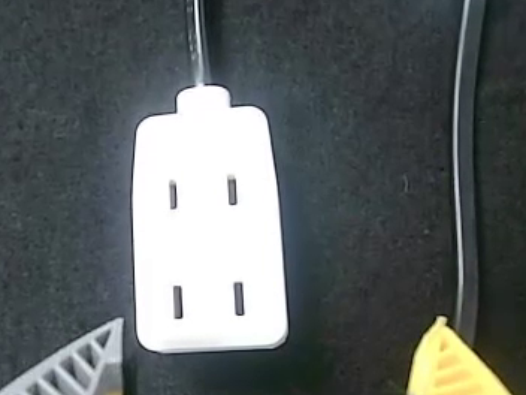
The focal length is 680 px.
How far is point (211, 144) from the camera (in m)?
0.136
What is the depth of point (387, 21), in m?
0.152
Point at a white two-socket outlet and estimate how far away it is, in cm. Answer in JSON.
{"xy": [205, 204], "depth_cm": 13.3}
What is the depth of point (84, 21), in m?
0.162
